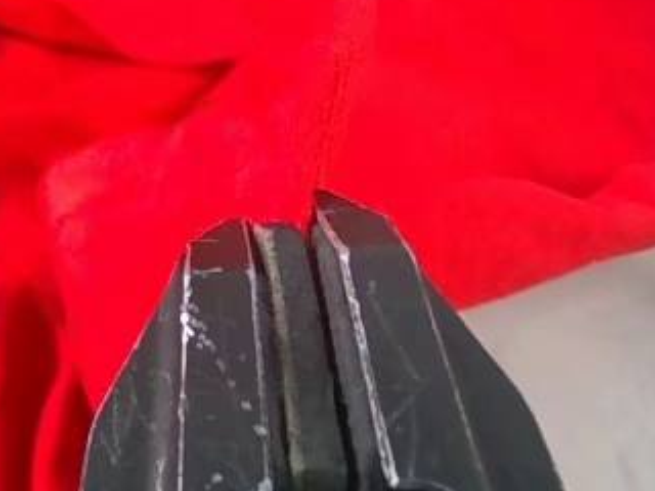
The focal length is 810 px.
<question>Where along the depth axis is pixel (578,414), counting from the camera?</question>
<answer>around 210 millimeters</answer>
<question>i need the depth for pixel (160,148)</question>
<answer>around 146 millimeters</answer>
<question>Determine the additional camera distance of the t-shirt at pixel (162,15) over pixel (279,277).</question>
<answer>around 119 millimeters</answer>
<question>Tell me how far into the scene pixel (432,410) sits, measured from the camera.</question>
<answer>around 62 millimeters</answer>
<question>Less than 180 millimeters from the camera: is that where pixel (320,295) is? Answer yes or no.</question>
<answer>yes</answer>
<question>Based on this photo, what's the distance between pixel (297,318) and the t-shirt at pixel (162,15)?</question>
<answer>around 143 millimeters</answer>
